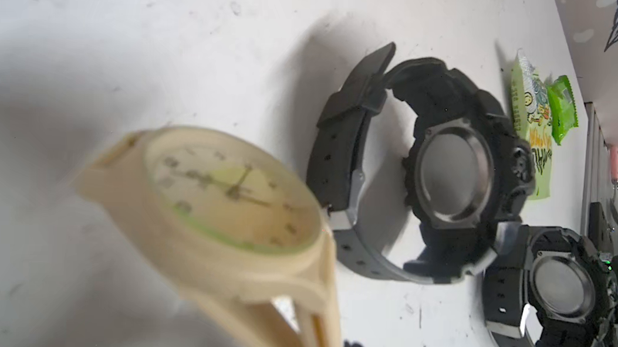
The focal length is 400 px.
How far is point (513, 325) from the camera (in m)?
0.197
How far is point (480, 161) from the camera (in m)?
0.137
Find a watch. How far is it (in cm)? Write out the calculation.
Location: (464, 207)
Edge pixels: (376, 278), (459, 70)
Apparent size = √((459 - 376)² + (278 - 70)²) = 224 px
Real size ≈ 7.3 cm
Depth = focal length × real size / apparent size = 400 × 7.3 / 224 = 13.0 cm
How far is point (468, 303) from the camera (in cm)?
20.3
